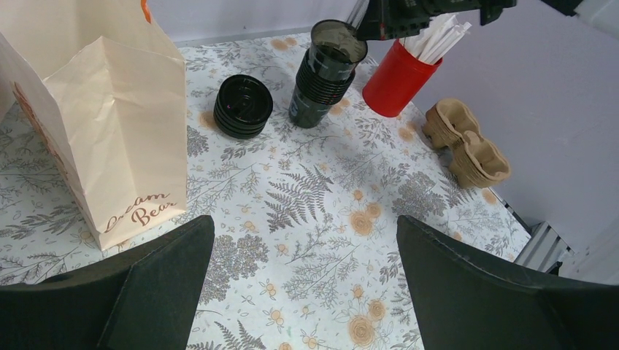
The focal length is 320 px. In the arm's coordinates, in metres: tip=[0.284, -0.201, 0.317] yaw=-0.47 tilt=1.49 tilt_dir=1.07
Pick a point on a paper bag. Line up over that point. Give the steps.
Paper bag: pixel (117, 131)
Spot straight below the gripper: (219, 325)
Error right in the picture ~ -0.132 m
Error up in the picture ~ 0.119 m
Picture right, in the arm's axes = (cos(yaw), sin(yaw)) = (cos(-0.47), sin(-0.47)) = (0.892, -0.453)
Picture up, in the arm's axes = (-sin(yaw), cos(yaw)) = (0.453, 0.892)
Move = error right * picture right + error up * picture up = -0.132 * (0.892, -0.453) + 0.119 * (0.453, 0.892) = (-0.064, 0.166) m
Target = tip + move = (0.284, -0.201) + (-0.064, 0.166) = (0.220, -0.035) m
Length of the move = sqrt((-0.064)**2 + 0.166**2) = 0.178 m
Lined up to begin with (within 0.02 m)? 0.178 >= 0.02, so no
